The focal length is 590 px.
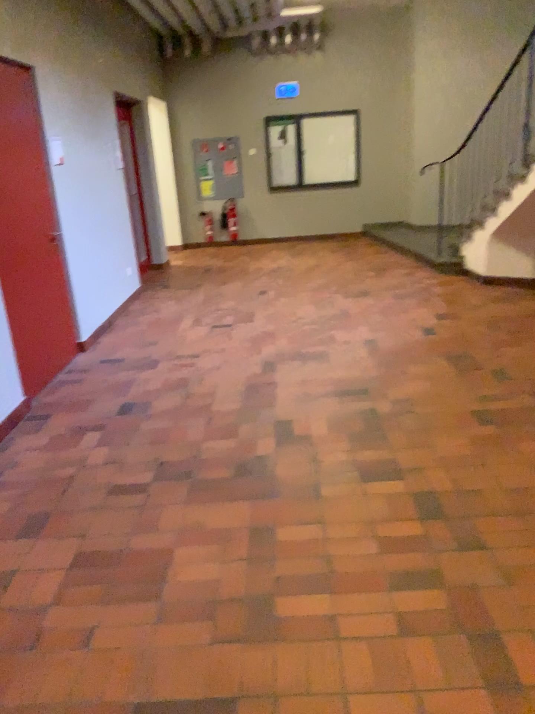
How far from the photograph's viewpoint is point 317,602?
6.71ft

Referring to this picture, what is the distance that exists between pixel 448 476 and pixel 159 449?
151 cm

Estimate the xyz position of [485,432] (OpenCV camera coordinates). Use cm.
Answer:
(117, 45, 317)

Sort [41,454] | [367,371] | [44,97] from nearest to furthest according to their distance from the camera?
[41,454]
[367,371]
[44,97]

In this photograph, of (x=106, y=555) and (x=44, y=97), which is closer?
(x=106, y=555)

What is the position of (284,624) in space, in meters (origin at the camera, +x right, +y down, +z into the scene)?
(0.06, 0.91, 1.96)

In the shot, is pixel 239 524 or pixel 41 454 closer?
pixel 239 524

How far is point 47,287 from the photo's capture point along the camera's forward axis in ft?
14.3

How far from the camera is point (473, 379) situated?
12.7 feet

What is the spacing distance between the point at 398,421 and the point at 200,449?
1124mm

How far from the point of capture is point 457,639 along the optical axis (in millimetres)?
1863

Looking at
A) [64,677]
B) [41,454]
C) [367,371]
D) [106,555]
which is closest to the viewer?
[64,677]

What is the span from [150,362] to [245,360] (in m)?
0.74

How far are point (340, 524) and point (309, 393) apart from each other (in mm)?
1414

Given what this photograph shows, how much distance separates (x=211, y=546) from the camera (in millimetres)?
2375

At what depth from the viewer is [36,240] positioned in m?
4.24

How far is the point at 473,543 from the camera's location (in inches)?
90.4

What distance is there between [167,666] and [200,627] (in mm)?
175

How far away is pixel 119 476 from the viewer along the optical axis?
295 cm

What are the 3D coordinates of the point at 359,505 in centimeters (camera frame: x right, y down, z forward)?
(41, 68, 260)

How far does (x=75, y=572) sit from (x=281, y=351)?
8.66 ft

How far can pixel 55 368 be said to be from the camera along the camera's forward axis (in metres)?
4.41

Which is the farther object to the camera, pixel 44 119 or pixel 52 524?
pixel 44 119
